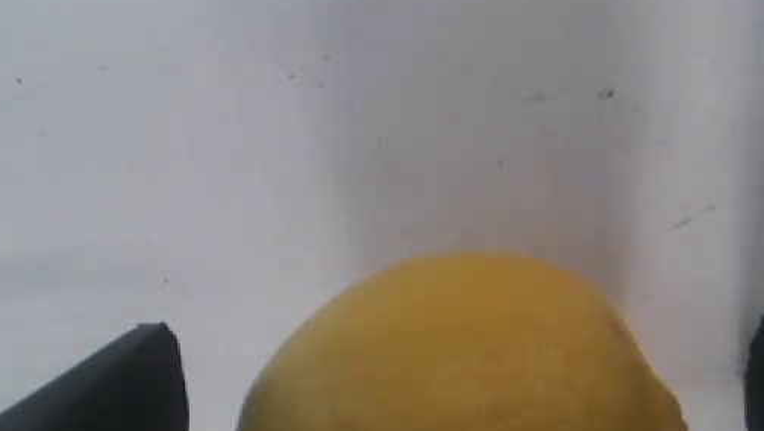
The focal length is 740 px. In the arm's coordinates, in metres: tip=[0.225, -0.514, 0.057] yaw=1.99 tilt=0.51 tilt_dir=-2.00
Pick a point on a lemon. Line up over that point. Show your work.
Lemon: at (461, 422)
Going straight down, the gripper lands at: (468, 375)
Gap right in the image ≈ 0.010 m
Gap up in the image ≈ 0.002 m
Image right, in the arm's axes = (cos(yaw), sin(yaw)) = (cos(1.99), sin(1.99)) = (-0.407, 0.913)
Image up, in the arm's axes = (-sin(yaw), cos(yaw)) = (-0.913, -0.407)
Move = gap right × image right + gap up × image up = 0.010 × (-0.407, 0.913) + 0.002 × (-0.913, -0.407) = (-0.006, 0.008) m
Goal = tip + move = (0.225, -0.514) + (-0.006, 0.008) = (0.219, -0.506) m
Length of the move = √((-0.006)² + 0.008²) = 0.010 m
Already lined up (within 0.02 m)? 0.010 < 0.02, so yes
